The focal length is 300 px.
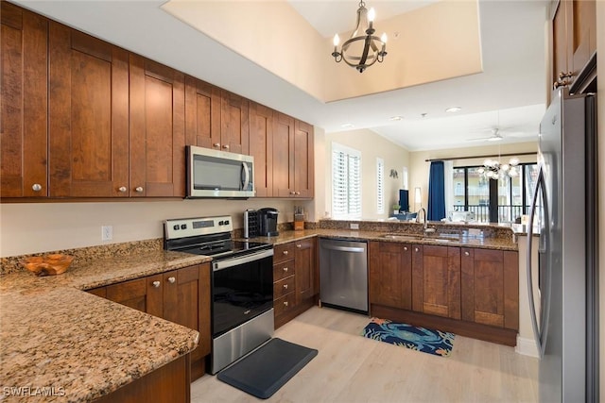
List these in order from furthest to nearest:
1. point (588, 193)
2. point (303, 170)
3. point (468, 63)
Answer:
1. point (303, 170)
2. point (468, 63)
3. point (588, 193)

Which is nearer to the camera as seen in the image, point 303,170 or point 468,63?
point 468,63

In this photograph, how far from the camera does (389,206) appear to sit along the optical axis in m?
7.78

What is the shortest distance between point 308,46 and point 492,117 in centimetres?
445

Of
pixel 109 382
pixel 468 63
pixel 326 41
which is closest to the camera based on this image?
pixel 109 382

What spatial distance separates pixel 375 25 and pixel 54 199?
289cm

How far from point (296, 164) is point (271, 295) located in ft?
5.53

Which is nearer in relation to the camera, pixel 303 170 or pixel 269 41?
pixel 269 41

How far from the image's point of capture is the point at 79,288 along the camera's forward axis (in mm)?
1535

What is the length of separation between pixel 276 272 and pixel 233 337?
2.49 feet

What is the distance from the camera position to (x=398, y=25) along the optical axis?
2750 mm

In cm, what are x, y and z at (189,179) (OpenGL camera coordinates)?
(-91, 18, -244)

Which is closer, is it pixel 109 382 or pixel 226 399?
pixel 109 382

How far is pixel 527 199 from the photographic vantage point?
7.84 m

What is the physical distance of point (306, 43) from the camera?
2.87m

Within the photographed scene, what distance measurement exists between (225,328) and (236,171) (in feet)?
4.56

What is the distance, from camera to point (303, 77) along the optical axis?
2811 millimetres

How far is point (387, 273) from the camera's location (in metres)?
3.29

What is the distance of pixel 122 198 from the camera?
208 centimetres

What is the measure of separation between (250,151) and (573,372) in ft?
9.09

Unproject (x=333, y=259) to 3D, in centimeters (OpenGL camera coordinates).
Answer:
(36, -68, -359)

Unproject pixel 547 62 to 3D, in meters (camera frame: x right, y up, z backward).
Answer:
(1.49, 0.84, -1.83)

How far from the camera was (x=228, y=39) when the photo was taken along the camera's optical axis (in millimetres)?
2014
